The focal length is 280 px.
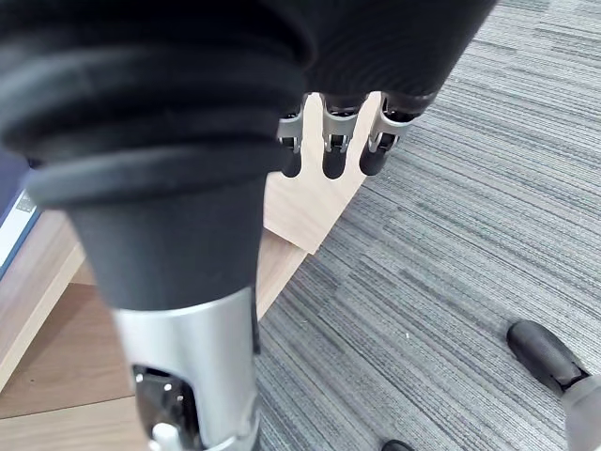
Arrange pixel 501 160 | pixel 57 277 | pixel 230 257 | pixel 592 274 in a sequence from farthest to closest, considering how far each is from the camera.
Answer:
pixel 501 160, pixel 592 274, pixel 57 277, pixel 230 257

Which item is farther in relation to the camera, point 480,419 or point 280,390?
point 280,390

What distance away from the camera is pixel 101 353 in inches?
21.62

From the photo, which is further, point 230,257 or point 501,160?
point 501,160

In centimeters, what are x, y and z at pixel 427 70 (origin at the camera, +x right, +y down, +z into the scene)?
(3.5, -4.3, 7.2)

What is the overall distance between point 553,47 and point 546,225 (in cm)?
39.7

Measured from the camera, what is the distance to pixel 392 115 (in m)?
0.12

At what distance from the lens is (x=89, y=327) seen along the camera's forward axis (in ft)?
1.87

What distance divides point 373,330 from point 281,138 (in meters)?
0.56

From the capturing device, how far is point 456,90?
25.95 inches

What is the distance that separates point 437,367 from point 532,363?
0.485ft

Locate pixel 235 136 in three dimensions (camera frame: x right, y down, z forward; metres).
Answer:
(-0.011, -0.019, 0.054)

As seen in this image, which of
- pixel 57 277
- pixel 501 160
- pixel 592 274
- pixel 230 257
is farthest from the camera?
pixel 501 160

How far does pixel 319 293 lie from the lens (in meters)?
0.68

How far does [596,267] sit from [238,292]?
25.84 inches

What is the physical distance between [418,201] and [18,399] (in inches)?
30.65

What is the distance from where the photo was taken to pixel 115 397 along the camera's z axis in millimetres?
500

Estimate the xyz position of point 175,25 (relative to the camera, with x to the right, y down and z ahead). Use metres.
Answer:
(-0.017, -0.031, 0.042)

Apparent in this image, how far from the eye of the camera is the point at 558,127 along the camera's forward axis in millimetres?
541

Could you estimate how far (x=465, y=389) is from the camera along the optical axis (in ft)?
1.65

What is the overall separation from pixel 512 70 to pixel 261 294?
759 millimetres

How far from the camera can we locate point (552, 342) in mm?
454
